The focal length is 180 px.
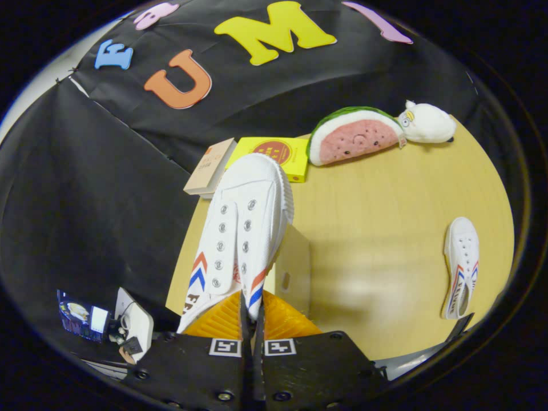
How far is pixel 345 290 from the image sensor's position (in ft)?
1.06

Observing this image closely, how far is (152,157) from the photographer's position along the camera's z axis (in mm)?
909

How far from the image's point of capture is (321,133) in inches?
18.41

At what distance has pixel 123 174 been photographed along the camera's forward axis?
758 millimetres

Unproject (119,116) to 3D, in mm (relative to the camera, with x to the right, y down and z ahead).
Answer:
(-953, -669, 697)

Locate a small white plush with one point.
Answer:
[426, 123]

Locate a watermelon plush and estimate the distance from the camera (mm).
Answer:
[354,136], 430 mm

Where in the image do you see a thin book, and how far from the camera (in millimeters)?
[209, 165], 697 millimeters

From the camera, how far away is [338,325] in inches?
10.84

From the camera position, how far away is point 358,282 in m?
0.32

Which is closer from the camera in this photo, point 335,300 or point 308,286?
point 335,300

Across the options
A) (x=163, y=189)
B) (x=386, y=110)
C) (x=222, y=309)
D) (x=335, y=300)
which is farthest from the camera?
(x=163, y=189)

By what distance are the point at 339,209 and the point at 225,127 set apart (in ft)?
2.30

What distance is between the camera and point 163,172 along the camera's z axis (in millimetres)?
972

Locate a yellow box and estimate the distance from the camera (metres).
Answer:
(281,154), 0.589 metres

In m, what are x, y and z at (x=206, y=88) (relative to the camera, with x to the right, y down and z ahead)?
(-0.285, -0.606, 0.621)

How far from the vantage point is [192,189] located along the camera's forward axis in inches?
26.17

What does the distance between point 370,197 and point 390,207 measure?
0.06 meters

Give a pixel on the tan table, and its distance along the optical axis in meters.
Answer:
(383, 217), 0.378 meters

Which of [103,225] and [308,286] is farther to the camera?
[103,225]

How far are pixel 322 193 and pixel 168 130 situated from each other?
0.92m

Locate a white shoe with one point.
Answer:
[243,228]

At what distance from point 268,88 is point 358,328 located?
0.91 meters
